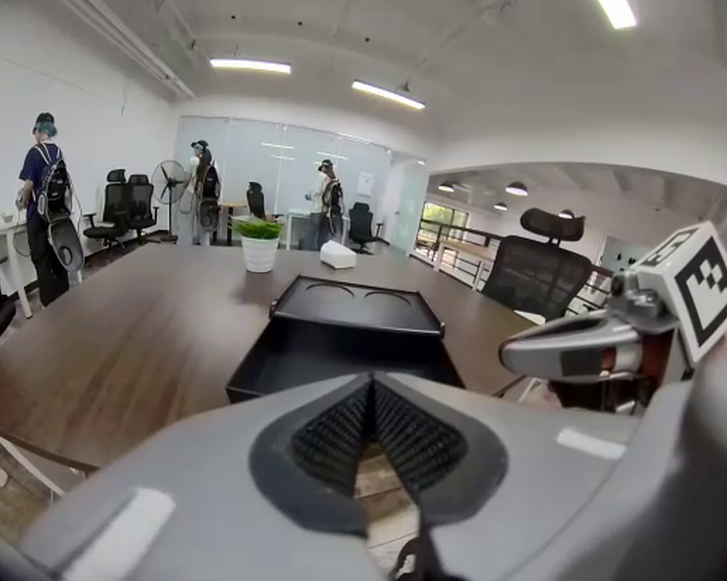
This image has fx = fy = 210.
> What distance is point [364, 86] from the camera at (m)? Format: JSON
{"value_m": 2.379}
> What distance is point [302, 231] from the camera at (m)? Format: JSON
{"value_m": 3.574}
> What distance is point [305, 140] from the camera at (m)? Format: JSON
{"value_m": 3.328}
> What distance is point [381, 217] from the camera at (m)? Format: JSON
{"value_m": 4.456}
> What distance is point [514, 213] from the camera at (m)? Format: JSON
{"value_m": 3.821}
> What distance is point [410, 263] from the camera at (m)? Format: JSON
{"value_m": 1.001}
